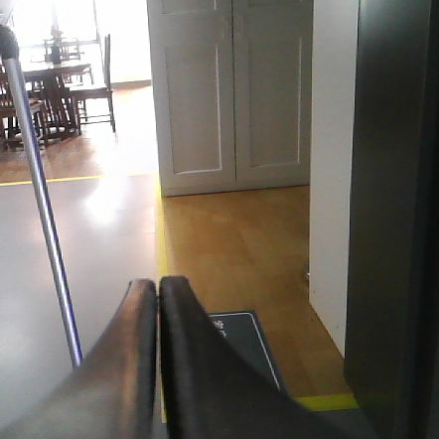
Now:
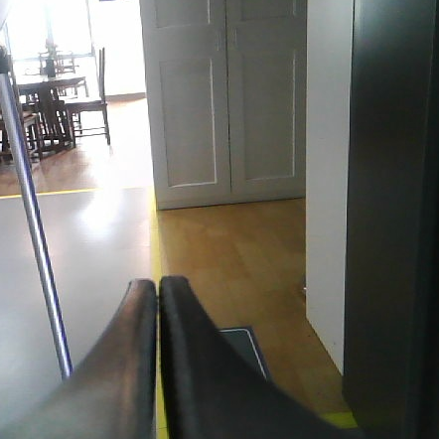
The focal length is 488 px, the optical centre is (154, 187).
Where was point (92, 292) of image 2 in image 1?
[98, 277]
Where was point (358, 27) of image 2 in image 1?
[363, 16]
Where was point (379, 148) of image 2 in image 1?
[384, 133]
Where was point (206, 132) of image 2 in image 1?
[211, 119]
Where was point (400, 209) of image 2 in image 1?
[403, 193]
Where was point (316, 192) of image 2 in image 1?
[320, 178]
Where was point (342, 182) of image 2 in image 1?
[346, 168]
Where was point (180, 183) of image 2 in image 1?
[185, 170]
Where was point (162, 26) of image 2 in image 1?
[168, 12]
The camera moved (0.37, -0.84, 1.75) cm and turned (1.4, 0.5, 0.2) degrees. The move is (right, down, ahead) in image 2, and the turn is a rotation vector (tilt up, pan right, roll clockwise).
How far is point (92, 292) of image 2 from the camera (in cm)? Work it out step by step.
Match in image 1: (98, 277)
Lens distortion: small
With the camera's turn undone = (98, 277) rotated by (-1.4, -0.5, -0.2) degrees = (94, 290)
Shift in x = 94 - 92 = 2 px, too small to triangulate
Depth ≈ 214.3 cm
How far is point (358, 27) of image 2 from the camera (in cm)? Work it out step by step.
Match in image 1: (363, 16)
Lens distortion: small
With the camera's turn undone = (363, 16) rotated by (-1.4, -0.5, -0.2) degrees = (356, 29)
Shift in x = 356 - 358 = -2 px, too small to triangulate
Depth ≈ 108.4 cm
